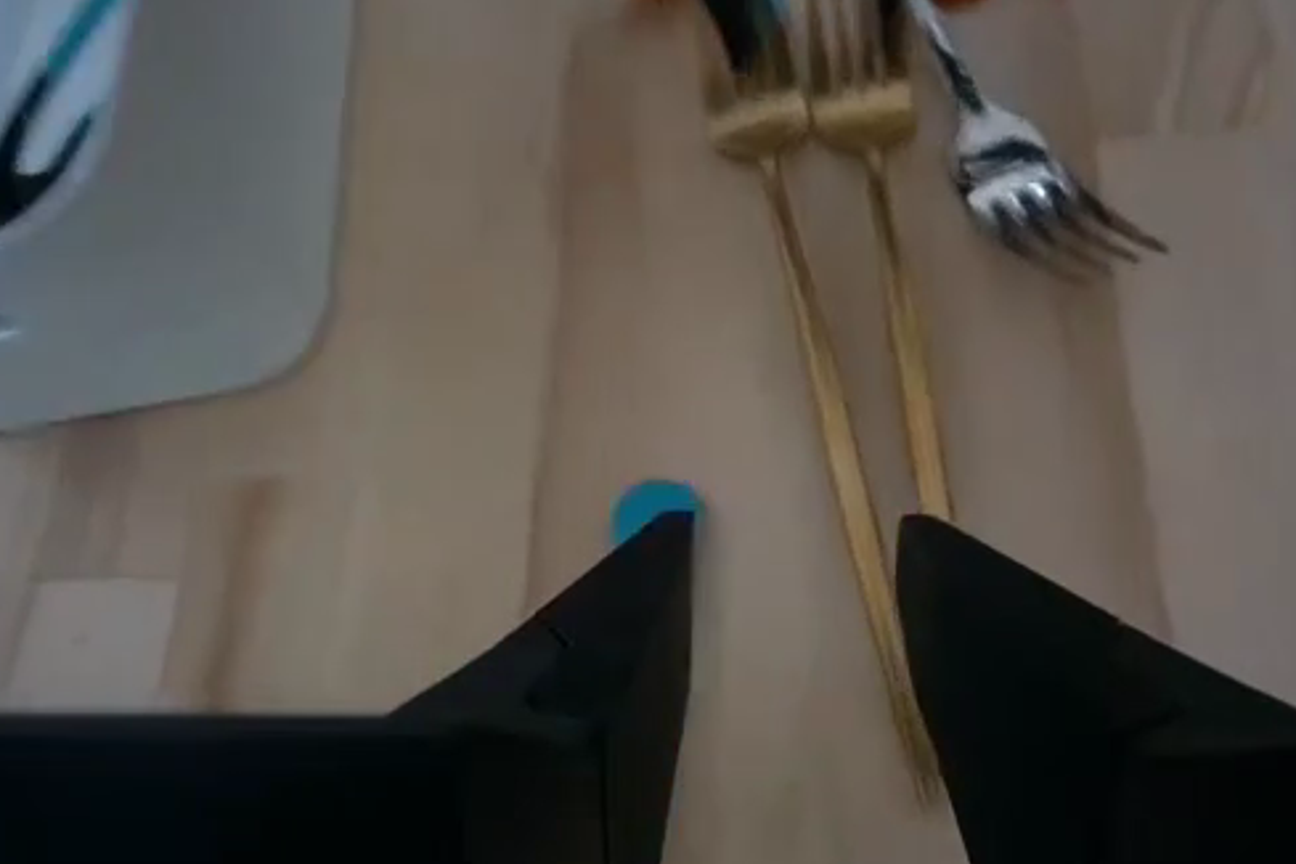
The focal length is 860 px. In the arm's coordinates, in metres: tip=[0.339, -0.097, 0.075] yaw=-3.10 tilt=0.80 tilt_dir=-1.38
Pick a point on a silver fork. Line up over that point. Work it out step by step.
Silver fork: at (1029, 197)
Where the gripper would land: (840, 662)
Error right in the image ≈ 0.053 m
Error up in the image ≈ 0.108 m
Image right, in the arm's axes = (cos(yaw), sin(yaw)) = (cos(-3.10), sin(-3.10)) = (-0.999, -0.042)
Image up, in the arm's axes = (-sin(yaw), cos(yaw)) = (0.042, -0.999)
Move = error right × image right + error up × image up = 0.053 × (-0.999, -0.042) + 0.108 × (0.042, -0.999) = (-0.048, -0.110) m
Target = tip + move = (0.339, -0.097) + (-0.048, -0.110) = (0.291, -0.207) m
Length of the move = √((-0.048)² + (-0.110)²) = 0.120 m
Lined up already (within 0.02 m)? 0.120 ≥ 0.02, so no
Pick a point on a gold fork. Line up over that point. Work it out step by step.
Gold fork: at (860, 64)
Where the gripper would land: (840, 662)
Error right in the image ≈ 0.014 m
Error up in the image ≈ 0.153 m
Image right, in the arm's axes = (cos(yaw), sin(yaw)) = (cos(-3.10), sin(-3.10)) = (-0.999, -0.042)
Image up, in the arm's axes = (-sin(yaw), cos(yaw)) = (0.042, -0.999)
Move = error right × image right + error up × image up = 0.014 × (-0.999, -0.042) + 0.153 × (0.042, -0.999) = (-0.008, -0.153) m
Target = tip + move = (0.339, -0.097) + (-0.008, -0.153) = (0.331, -0.250) m
Length of the move = √((-0.008)² + (-0.153)²) = 0.153 m
Lined up already (within 0.02 m)? 0.153 ≥ 0.02, so no
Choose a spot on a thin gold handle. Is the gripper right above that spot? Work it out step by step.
Thin gold handle: at (894, 271)
Where the gripper would land: (840, 662)
Error right in the image ≈ 0.018 m
Error up in the image ≈ 0.090 m
Image right, in the arm's axes = (cos(yaw), sin(yaw)) = (cos(-3.10), sin(-3.10)) = (-0.999, -0.042)
Image up, in the arm's axes = (-sin(yaw), cos(yaw)) = (0.042, -0.999)
Move = error right × image right + error up × image up = 0.018 × (-0.999, -0.042) + 0.090 × (0.042, -0.999) = (-0.014, -0.091) m
Target = tip + move = (0.339, -0.097) + (-0.014, -0.091) = (0.325, -0.188) m
Length of the move = √((-0.014)² + (-0.091)²) = 0.092 m
Lined up (within 0.02 m)? 0.092 ≥ 0.02, so no
